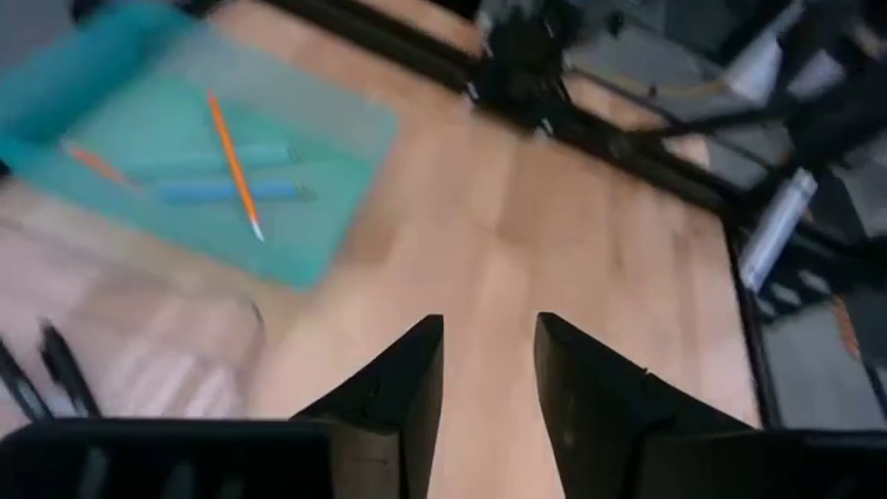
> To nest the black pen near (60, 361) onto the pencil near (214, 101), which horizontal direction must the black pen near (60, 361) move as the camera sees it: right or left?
Right
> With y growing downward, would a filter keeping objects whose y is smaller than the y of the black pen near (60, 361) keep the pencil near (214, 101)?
Yes
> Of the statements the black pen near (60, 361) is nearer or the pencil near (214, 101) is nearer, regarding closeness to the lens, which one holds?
The black pen is nearer
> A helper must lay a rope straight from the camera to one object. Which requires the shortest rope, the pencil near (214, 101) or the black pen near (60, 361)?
The black pen
